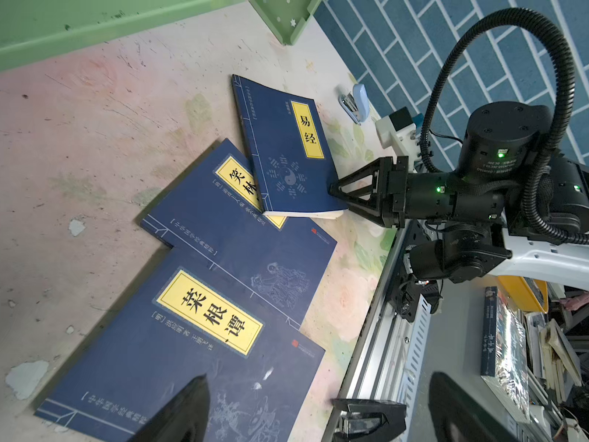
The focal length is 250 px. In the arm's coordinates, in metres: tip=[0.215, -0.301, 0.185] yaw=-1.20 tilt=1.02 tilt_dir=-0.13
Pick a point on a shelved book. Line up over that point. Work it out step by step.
Shelved book: pixel (284, 135)
Where the gripper would land: (199, 366)
Error right in the image ~ 0.063 m
Error up in the image ~ 0.264 m
Image right, in the arm's axes = (cos(yaw), sin(yaw)) = (cos(-1.20), sin(-1.20)) = (0.362, -0.932)
Image up, in the arm's axes = (-sin(yaw), cos(yaw)) = (0.932, 0.362)
Move = error right * image right + error up * image up = 0.063 * (0.362, -0.932) + 0.264 * (0.932, 0.362) = (0.269, 0.037) m
Target = tip + move = (0.215, -0.301) + (0.269, 0.037) = (0.484, -0.264) m
Length of the move = sqrt(0.269**2 + 0.037**2) = 0.272 m
Lined up to begin with (within 0.02 m)? 0.272 >= 0.02, so no
